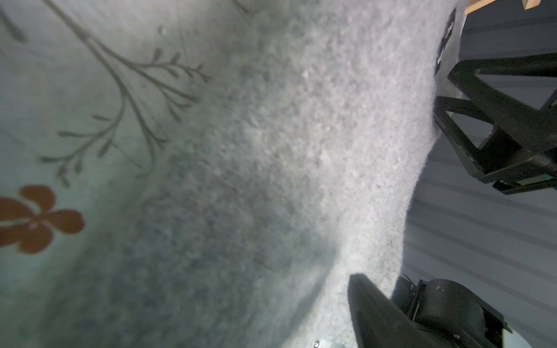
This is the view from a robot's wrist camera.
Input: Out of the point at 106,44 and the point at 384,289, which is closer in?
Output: point at 106,44
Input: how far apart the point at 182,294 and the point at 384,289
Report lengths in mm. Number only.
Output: 219
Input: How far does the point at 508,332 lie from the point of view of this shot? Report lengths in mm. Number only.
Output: 193
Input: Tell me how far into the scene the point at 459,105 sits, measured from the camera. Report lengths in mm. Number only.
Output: 176
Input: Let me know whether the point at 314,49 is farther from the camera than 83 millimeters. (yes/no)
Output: no
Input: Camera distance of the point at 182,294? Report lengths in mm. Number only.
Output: 60
